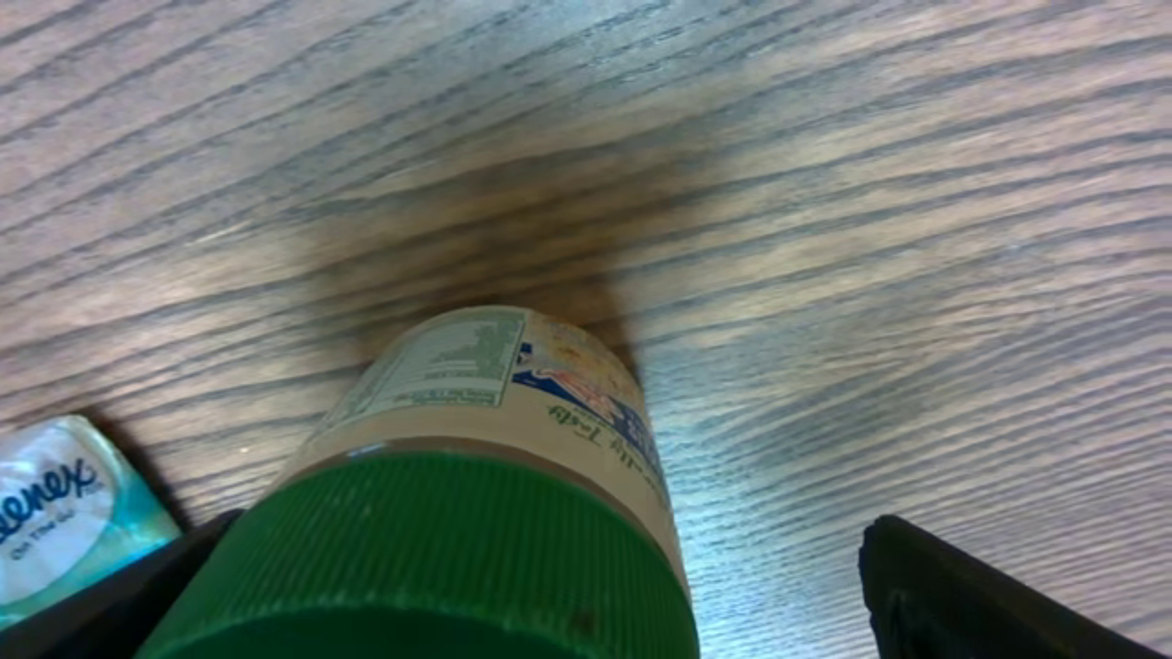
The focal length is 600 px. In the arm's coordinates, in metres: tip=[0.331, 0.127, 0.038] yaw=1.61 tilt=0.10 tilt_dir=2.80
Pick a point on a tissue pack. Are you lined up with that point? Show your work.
Tissue pack: at (54, 504)
Going straight down, the gripper lands at: (574, 413)
Error right in the picture ~ -0.104 m
Error up in the picture ~ -0.009 m
Picture right, in the arm's axes = (cos(yaw), sin(yaw)) = (cos(1.61), sin(1.61)) = (-0.039, 0.999)
Picture up, in the arm's axes = (-sin(yaw), cos(yaw)) = (-0.999, -0.039)
Move = error right * picture right + error up * picture up = -0.104 * (-0.039, 0.999) + (-0.009) * (-0.999, -0.039) = (0.013, -0.104) m
Goal = tip + move = (0.331, 0.127) + (0.013, -0.104) = (0.344, 0.023) m
Length of the move = sqrt(0.013**2 + (-0.104)**2) = 0.105 m
Lined up (within 0.02 m)? 0.105 >= 0.02, so no
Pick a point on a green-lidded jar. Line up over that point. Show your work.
Green-lidded jar: at (495, 548)
Going straight down, the gripper lands at: (574, 413)
Error right in the picture ~ -0.010 m
Error up in the picture ~ 0.022 m (measured parallel to the ground, though from here the point appears below the landing spot)
Picture right, in the arm's axes = (cos(yaw), sin(yaw)) = (cos(1.61), sin(1.61)) = (-0.039, 0.999)
Picture up, in the arm's axes = (-sin(yaw), cos(yaw)) = (-0.999, -0.039)
Move = error right * picture right + error up * picture up = -0.010 * (-0.039, 0.999) + 0.022 * (-0.999, -0.039) = (-0.022, -0.011) m
Goal = tip + move = (0.331, 0.127) + (-0.022, -0.011) = (0.309, 0.116) m
Length of the move = sqrt((-0.022)**2 + (-0.011)**2) = 0.025 m
Already lined up (within 0.02 m)? 0.025 >= 0.02, so no
